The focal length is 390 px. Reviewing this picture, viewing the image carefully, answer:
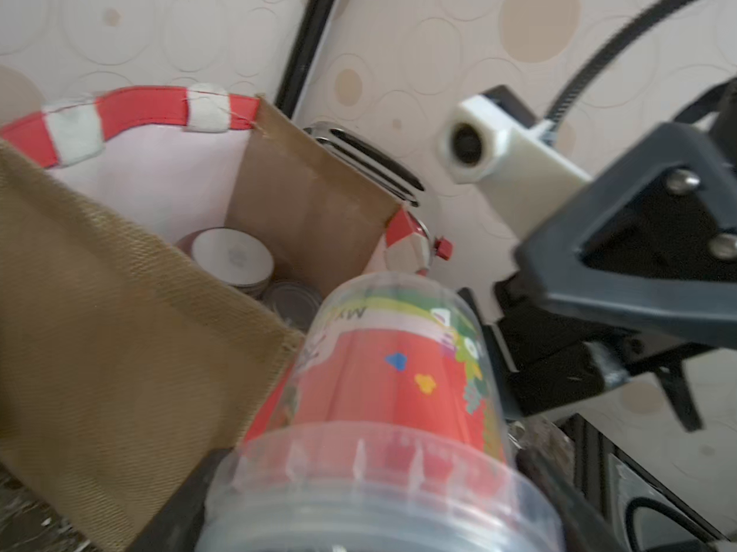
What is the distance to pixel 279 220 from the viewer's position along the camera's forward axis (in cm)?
43.2

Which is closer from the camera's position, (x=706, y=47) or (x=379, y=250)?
(x=379, y=250)

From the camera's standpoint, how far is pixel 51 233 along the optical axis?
19.6 centimetres

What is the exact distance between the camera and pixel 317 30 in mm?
657

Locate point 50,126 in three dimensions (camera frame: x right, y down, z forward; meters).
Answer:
(-0.176, -0.078, 0.216)

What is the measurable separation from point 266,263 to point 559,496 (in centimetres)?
38.9

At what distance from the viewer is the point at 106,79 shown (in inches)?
18.39

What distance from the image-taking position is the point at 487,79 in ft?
1.886

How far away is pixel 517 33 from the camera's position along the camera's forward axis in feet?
1.759

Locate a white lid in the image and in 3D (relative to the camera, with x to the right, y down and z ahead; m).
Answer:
(232, 256), at (-0.140, -0.020, 0.410)

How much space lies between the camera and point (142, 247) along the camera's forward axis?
0.188 m

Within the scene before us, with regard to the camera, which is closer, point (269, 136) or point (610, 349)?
point (610, 349)

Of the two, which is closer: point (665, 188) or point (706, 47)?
point (665, 188)

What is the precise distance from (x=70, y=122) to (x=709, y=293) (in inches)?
11.97

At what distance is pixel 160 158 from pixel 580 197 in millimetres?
328

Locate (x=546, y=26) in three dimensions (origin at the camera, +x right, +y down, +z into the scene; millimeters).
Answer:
(246, -323, 517)

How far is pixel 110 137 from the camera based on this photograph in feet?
0.880

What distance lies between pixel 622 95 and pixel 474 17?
0.753 ft

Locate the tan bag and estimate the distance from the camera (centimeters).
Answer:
(90, 332), 21.5 centimeters
